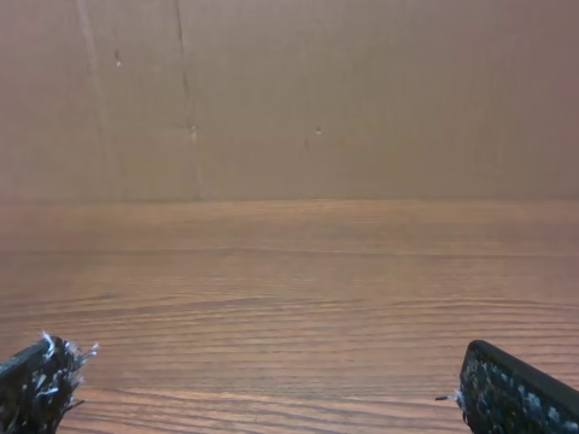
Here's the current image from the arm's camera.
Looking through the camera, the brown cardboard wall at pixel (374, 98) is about 56.9 cm away.
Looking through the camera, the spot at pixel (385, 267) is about 45.5 cm away.
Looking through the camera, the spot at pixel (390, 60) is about 54.6 cm away.
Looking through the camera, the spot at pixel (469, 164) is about 60.4 cm away.
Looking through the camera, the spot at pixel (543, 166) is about 60.1 cm away.
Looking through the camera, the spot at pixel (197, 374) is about 31.9 cm away.
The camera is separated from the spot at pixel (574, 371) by 31.6 cm.
